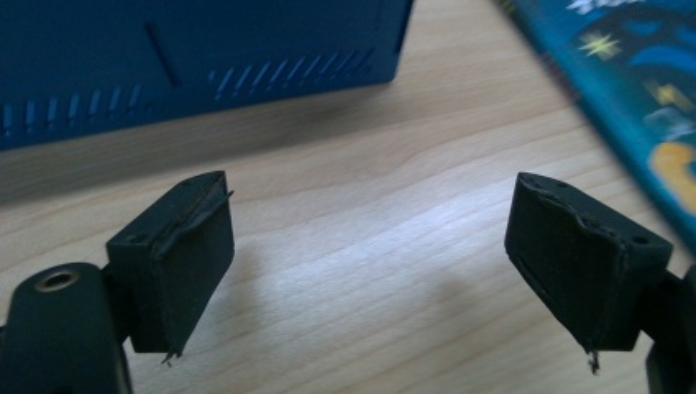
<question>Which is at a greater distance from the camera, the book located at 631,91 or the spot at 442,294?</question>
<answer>book located at 631,91</answer>
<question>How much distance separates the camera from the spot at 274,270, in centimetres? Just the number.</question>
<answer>11.5</answer>
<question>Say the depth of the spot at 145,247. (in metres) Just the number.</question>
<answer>0.060</answer>
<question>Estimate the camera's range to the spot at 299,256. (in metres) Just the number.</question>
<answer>0.118</answer>
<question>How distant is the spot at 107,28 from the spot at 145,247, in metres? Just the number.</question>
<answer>0.079</answer>
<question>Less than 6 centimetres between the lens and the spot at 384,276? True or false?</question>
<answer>False</answer>
